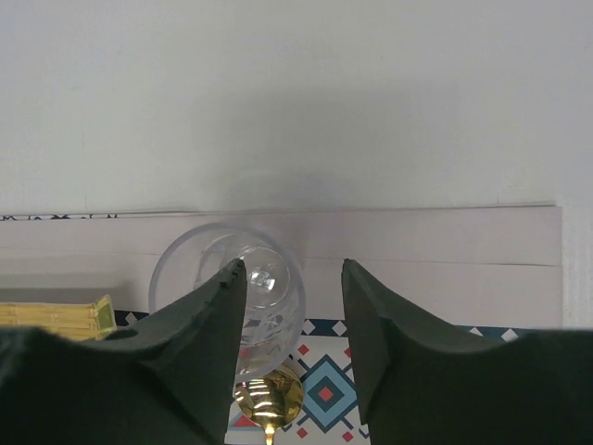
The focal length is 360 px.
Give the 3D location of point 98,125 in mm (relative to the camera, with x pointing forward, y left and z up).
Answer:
(223, 124, 62)

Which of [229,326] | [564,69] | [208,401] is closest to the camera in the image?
[208,401]

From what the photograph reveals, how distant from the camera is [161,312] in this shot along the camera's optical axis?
0.294ft

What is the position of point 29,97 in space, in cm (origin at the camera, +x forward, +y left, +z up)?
(22.9, 17.2, 8.2)

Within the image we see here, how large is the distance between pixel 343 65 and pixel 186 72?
93 millimetres

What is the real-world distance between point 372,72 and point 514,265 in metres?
0.132

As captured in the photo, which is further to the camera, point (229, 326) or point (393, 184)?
point (393, 184)

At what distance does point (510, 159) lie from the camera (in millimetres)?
194

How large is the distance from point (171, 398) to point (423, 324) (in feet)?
0.179

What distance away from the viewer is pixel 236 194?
213 millimetres

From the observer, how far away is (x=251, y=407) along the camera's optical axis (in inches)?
7.65

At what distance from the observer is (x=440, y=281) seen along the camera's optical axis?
200 mm

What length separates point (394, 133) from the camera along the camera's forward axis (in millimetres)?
201

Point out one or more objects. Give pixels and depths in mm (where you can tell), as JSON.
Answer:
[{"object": "spoon bowl", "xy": [270, 400], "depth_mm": 191}, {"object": "clear glass", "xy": [264, 269]}]

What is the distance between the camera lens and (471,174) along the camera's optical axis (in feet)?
0.645

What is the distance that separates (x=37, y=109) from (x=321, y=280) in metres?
0.210

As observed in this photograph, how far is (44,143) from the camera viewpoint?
0.228 m

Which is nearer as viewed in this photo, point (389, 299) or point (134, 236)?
point (389, 299)
